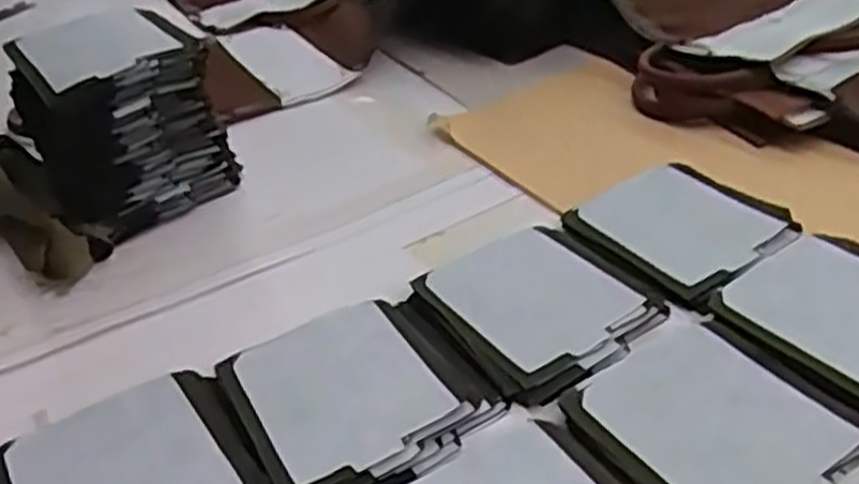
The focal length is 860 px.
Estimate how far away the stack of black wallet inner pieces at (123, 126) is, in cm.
73.9
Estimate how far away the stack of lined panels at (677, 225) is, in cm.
67.1
